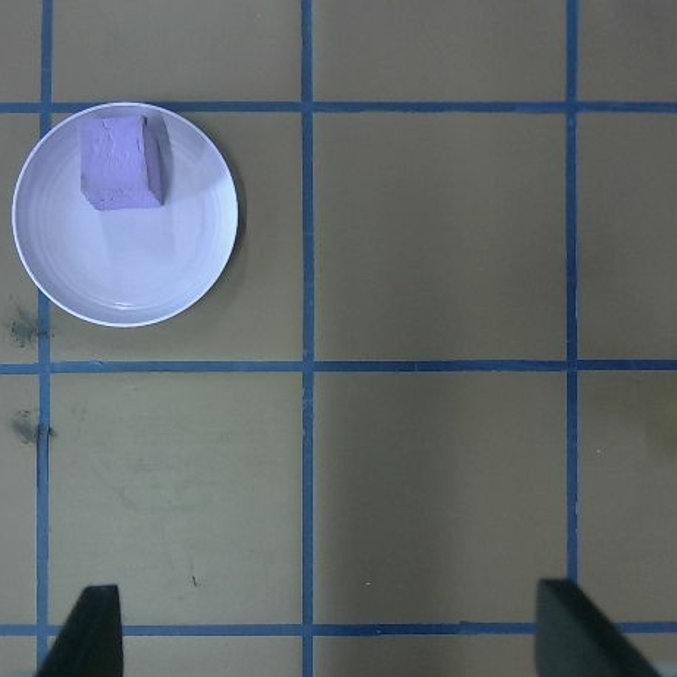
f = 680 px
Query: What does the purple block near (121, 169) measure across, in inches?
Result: 2.6 in or so.
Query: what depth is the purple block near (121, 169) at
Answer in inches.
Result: Looks like 22.0 in.
